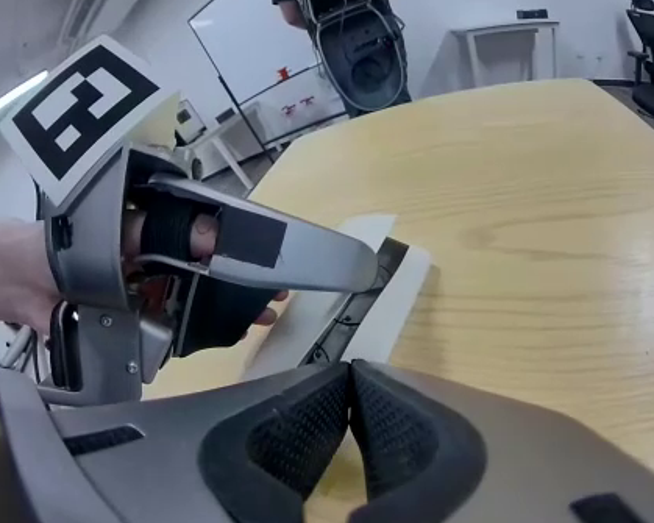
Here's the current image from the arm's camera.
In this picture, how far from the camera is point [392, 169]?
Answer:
26.2 cm
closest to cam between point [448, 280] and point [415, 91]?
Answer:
point [448, 280]
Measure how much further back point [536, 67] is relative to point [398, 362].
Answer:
131.4 cm
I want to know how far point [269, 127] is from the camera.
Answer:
284.2 cm
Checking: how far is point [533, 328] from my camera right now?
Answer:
10.5 cm
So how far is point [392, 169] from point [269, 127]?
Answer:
318.6 cm
